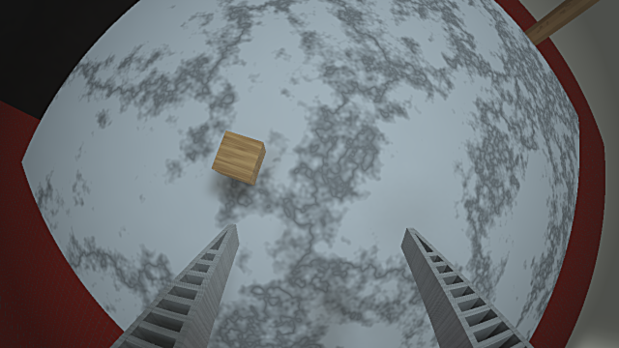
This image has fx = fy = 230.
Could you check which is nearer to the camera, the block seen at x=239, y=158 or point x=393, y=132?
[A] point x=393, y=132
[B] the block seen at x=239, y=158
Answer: B
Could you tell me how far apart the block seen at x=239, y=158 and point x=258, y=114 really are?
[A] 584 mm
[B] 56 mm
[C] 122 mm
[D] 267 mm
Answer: B
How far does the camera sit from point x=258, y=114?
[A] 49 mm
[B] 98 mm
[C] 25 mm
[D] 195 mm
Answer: D
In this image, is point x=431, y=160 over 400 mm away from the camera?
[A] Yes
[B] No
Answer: B
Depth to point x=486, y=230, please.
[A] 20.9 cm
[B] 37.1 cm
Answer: A
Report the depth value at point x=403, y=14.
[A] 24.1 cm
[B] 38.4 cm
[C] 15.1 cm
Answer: A
